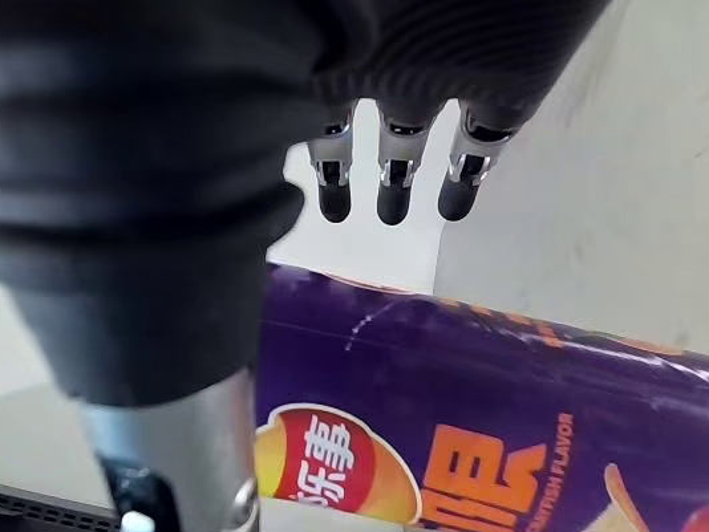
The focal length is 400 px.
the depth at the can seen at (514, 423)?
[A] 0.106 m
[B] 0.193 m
[A] 0.106 m
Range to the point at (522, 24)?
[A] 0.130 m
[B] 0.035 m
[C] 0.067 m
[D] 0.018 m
[C] 0.067 m
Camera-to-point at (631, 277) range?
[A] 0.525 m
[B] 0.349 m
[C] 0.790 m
[B] 0.349 m
